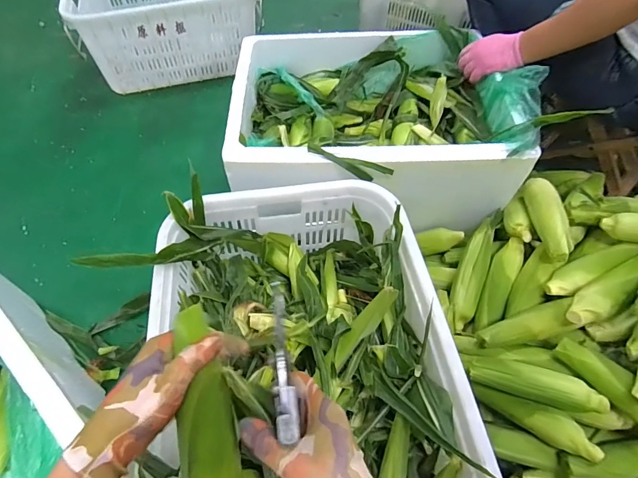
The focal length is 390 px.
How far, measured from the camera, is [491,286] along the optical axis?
2.648ft

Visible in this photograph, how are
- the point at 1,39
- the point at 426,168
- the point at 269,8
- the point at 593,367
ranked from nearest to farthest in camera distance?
the point at 593,367 < the point at 426,168 < the point at 1,39 < the point at 269,8

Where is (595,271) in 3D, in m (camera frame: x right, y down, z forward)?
(0.475, 0.056, 0.721)

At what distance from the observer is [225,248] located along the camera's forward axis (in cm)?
80.0

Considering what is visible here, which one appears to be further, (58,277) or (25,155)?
(25,155)

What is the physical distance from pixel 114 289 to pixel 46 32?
57.13 inches

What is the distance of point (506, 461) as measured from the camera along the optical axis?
70.8 cm

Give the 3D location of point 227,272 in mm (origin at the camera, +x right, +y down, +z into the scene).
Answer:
(-181, 65, 752)

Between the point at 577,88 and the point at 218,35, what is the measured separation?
1.039 m

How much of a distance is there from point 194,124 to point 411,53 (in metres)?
0.702

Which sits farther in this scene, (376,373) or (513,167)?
(513,167)

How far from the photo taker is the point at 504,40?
33.57 inches

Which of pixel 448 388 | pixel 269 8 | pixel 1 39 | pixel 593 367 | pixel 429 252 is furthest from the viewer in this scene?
pixel 269 8

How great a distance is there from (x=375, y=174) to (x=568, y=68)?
49.9 centimetres

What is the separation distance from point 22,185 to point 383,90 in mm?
1108

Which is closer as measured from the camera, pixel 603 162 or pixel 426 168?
pixel 426 168

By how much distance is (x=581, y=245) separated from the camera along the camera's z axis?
32.32 inches

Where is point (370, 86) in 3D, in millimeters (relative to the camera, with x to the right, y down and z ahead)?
(139, -425, 1098)

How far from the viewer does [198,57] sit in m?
1.319

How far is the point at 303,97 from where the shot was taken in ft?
3.209

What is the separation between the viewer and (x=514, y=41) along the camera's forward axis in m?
0.846

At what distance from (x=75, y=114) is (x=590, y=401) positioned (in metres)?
1.559

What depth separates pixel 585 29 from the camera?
74.0 centimetres
